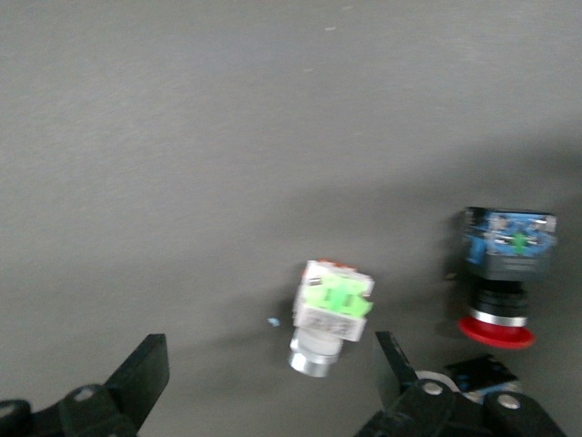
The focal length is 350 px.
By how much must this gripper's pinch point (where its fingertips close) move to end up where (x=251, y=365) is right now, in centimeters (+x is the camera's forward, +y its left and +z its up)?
(7.2, 1.8, -3.4)

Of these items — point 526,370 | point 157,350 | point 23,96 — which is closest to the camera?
point 157,350

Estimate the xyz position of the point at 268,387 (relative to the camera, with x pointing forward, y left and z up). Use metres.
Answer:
(0.240, 0.017, -0.112)

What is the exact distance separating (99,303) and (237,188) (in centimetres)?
11.7

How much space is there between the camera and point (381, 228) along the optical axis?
220 mm

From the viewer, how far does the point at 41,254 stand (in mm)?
219

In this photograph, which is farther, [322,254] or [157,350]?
[322,254]

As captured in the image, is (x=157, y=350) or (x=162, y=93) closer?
(x=157, y=350)

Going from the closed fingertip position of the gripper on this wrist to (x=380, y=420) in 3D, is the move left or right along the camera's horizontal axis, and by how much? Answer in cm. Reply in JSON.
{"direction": "right", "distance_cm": 3.1}

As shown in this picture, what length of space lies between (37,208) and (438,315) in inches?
10.33

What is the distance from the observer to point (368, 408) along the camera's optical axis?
24.4 cm

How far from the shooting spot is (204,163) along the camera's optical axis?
0.21m

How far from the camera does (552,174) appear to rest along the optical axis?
0.22 m

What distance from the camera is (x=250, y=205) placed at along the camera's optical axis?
8.48 inches

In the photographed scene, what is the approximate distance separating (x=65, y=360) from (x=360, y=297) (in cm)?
20.0

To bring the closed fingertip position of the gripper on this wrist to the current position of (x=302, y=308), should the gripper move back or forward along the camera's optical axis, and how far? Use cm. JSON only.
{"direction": "forward", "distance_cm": 3.4}

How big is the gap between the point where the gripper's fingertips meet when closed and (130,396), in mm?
65

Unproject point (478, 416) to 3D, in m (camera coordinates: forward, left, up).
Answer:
(0.098, -0.052, -0.055)

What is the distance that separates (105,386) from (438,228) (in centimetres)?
19.2

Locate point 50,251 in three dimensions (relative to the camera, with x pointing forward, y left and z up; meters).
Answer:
(0.219, 0.152, -0.018)

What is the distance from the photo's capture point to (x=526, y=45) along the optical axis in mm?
202

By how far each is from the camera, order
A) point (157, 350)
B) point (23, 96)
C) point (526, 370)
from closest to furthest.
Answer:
1. point (157, 350)
2. point (23, 96)
3. point (526, 370)

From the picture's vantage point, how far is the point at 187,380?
0.24m

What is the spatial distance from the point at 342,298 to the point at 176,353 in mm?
119

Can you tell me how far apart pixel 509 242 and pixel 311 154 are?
0.399ft

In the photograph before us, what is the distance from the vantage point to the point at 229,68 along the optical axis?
0.20 m
